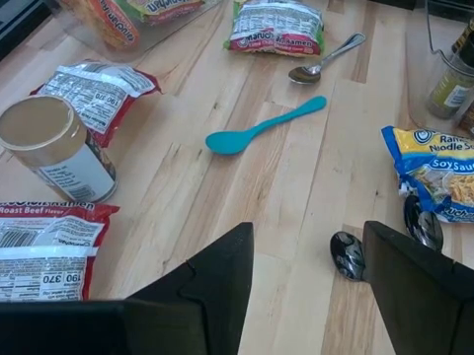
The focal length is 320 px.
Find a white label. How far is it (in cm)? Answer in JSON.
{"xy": [79, 176], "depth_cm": 28.9}
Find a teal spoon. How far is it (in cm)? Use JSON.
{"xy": [228, 142], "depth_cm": 38.4}
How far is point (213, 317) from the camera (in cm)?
6.3
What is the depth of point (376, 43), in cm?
51.7
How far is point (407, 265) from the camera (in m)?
0.08
